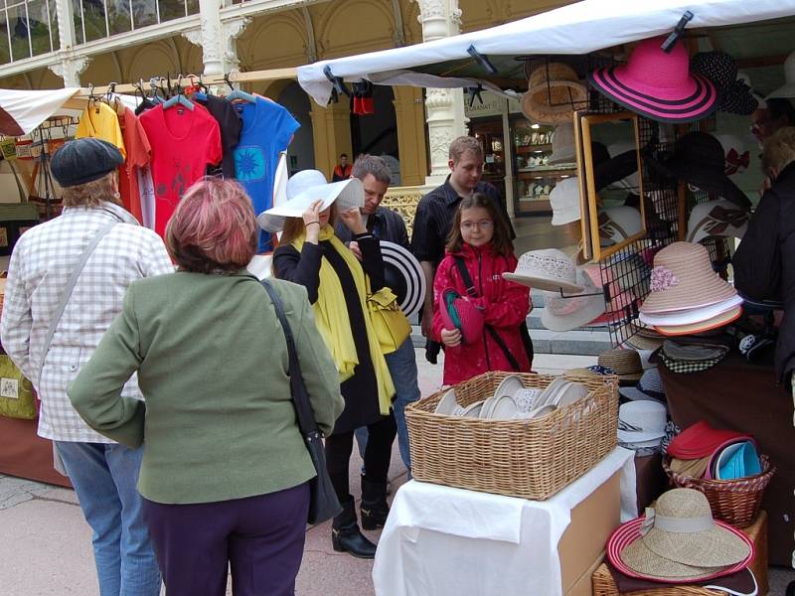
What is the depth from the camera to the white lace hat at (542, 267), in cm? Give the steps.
Edge pixels: (502, 276), (582, 286)
True span across the line of sight ≈ 31.4 cm
Span in pixels = √((582 - 502)² + (286 - 276)²) = 81 px
Focal length ≈ 810 px
Depth = focal length × true span / span in pixels = 810 × 31.4 / 81 = 314.0 cm
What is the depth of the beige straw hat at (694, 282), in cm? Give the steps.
Edge pixels: (648, 293), (736, 293)
True span across the line of sight ≈ 31.6 cm
Span in pixels = 736 - 648 = 88 px
Depth = focal length × true span / span in pixels = 810 × 31.6 / 88 = 290.9 cm
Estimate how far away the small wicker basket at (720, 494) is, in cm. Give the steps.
Edge pixels: (664, 470), (775, 468)
True span across the line of sight ≈ 38.4 cm
Span in pixels = √((775 - 664)² + (470 - 468)²) = 111 px
Depth = focal length × true span / span in pixels = 810 × 38.4 / 111 = 280.2 cm
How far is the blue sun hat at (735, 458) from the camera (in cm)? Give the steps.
Edge pixels: (714, 468), (762, 468)
True span across the line of sight ≈ 17.2 cm
Span in pixels = 762 - 714 = 48 px
Depth = focal length × true span / span in pixels = 810 × 17.2 / 48 = 290.2 cm
